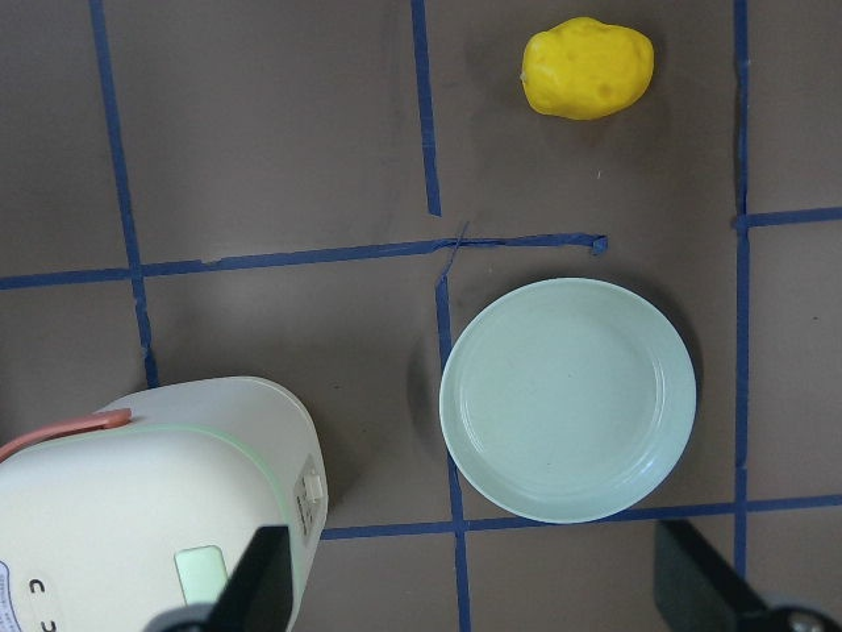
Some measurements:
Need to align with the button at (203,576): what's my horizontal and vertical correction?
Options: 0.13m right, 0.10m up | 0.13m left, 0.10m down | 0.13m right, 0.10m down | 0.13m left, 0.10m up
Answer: 0.13m left, 0.10m down
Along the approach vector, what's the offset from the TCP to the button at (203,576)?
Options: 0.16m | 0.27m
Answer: 0.16m
